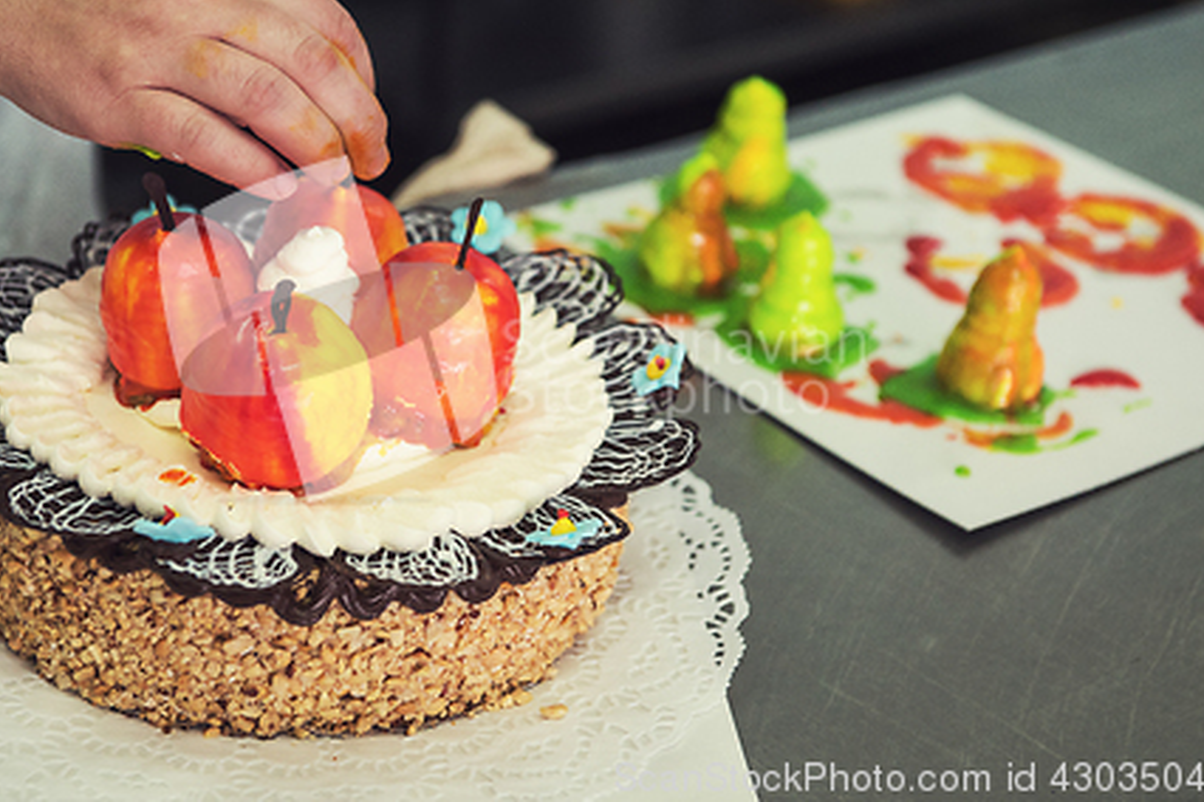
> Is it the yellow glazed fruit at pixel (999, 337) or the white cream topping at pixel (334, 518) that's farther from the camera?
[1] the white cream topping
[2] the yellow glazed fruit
2
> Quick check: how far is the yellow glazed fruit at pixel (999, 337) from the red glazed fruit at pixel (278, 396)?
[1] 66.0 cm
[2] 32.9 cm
2
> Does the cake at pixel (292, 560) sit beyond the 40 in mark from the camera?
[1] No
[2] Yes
1
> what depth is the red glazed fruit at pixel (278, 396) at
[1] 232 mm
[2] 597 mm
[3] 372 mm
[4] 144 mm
2
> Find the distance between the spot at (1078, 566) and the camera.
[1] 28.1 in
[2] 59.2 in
1
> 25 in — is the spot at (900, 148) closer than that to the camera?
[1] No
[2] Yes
1
